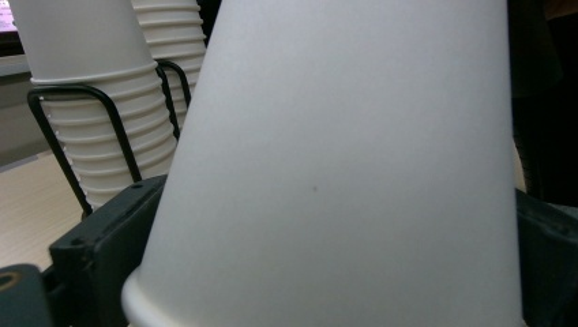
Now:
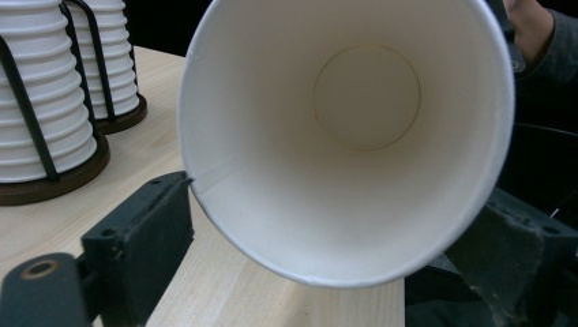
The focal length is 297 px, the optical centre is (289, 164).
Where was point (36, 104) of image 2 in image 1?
[136, 153]
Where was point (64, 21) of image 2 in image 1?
[159, 81]
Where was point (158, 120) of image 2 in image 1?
hidden
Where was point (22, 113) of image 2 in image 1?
[126, 162]
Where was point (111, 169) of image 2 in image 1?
hidden
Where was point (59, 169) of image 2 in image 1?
hidden
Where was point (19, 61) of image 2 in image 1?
[124, 118]
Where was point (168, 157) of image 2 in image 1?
hidden
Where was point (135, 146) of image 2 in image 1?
hidden
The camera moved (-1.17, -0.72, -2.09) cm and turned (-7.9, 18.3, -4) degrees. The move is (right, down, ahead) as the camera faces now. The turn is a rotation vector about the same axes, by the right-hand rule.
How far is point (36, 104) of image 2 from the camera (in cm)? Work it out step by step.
In image 1: (136, 153)
Lens distortion: small
Corrected for the turn = (136, 153) rotated by (7.9, -18.3, 4) degrees = (-16, 85)
Disparity in x = -16 - 36 = -52 px
Pixels from centre = -16 - 289 = -305 px
Depth = (focal length · move right - pixels from centre · move ahead) / disparity = (297 · (-1.17) - (-305) · (-2.09)) / (-52) = (-347.49 - 637.45) / (-52) = -984.94 / (-52) = 18.9 cm
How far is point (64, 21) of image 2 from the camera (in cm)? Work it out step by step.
In image 1: (159, 81)
Lens distortion: small
Corrected for the turn = (159, 81) rotated by (7.9, -18.3, 4) degrees = (19, -7)
Disparity in x = 19 - 64 = -45 px
Pixels from centre = 19 - 289 = -270 px
Depth = (focal length · move right - pixels from centre · move ahead) / disparity = (297 · (-1.17) - (-270) · (-2.09)) / (-45) = (-347.49 - 564.3) / (-45) = -911.79 / (-45) = 20.3 cm
